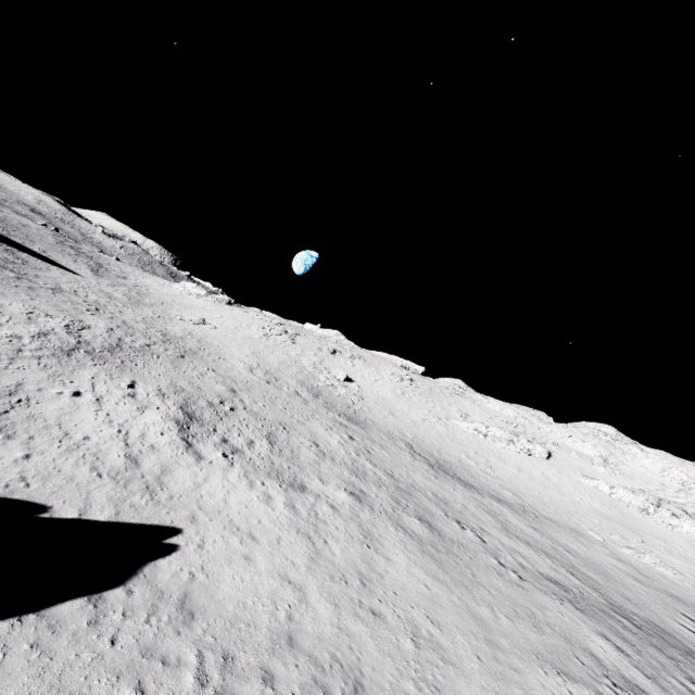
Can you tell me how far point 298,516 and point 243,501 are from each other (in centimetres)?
232

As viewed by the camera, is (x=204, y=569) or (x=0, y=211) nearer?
(x=204, y=569)

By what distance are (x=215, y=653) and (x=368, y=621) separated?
14.8 ft

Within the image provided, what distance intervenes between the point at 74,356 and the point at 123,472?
11454mm

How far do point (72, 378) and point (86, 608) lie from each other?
14.3 meters

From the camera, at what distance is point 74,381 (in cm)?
1781

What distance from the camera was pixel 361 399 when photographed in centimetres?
4494

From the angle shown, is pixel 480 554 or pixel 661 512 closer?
pixel 480 554

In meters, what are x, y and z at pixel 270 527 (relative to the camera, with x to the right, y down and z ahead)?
(-2.89, 6.79, 13.13)

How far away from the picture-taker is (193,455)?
53.1 feet

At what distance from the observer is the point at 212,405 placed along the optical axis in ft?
74.1

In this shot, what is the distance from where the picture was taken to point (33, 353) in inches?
728

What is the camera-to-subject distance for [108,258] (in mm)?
72625

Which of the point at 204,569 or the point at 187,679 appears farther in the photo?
the point at 204,569

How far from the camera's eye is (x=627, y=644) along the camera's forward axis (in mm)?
13719

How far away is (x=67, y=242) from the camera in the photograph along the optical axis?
2472 inches

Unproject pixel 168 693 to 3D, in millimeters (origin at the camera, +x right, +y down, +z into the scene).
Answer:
(-3235, 6263, 6293)

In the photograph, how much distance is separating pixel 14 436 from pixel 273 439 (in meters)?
12.0

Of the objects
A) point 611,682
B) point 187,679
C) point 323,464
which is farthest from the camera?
point 323,464

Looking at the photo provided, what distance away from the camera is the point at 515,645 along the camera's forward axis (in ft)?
36.4

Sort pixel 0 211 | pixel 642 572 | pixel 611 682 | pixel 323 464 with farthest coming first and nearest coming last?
pixel 0 211 → pixel 642 572 → pixel 323 464 → pixel 611 682

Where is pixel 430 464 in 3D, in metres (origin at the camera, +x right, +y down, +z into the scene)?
(7.79, 10.95, 32.59)

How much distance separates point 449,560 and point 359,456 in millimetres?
10301
